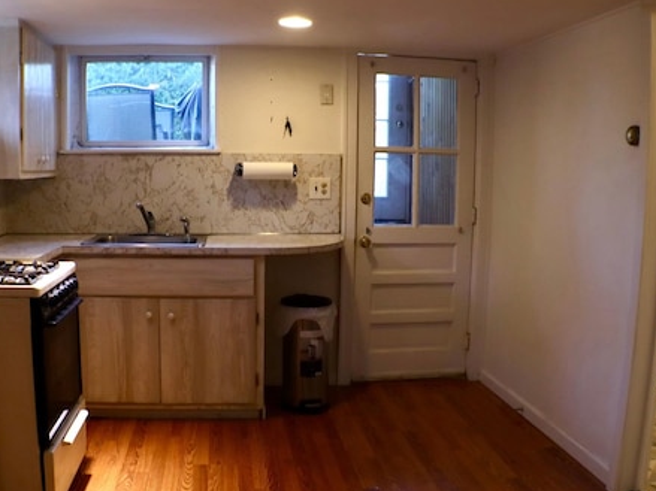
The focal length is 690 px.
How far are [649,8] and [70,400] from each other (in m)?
2.73

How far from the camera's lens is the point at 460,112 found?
4.23m

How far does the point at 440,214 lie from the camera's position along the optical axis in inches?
169

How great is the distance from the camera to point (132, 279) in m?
3.38

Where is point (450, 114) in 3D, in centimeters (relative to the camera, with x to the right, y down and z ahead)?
(72, -78, 423)

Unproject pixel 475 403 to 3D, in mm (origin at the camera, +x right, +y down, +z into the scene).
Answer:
(827, 892, 3953)

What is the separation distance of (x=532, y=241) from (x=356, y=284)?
1027 millimetres

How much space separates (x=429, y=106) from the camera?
165 inches

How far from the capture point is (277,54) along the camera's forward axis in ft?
13.0

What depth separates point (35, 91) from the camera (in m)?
3.34

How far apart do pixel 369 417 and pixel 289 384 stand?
462mm

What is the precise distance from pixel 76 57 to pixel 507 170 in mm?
2536

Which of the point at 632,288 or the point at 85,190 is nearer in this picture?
the point at 632,288

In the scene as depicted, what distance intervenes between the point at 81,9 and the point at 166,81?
1102 millimetres

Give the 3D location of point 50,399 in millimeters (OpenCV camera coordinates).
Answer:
(-1011, 561, 2433)

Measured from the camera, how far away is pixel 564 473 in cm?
309

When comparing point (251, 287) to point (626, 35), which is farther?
point (251, 287)

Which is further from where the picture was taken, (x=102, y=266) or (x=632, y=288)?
(x=102, y=266)

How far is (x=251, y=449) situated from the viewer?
3.21 m

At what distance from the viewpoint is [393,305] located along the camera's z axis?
167 inches

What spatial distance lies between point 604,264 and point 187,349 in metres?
1.97
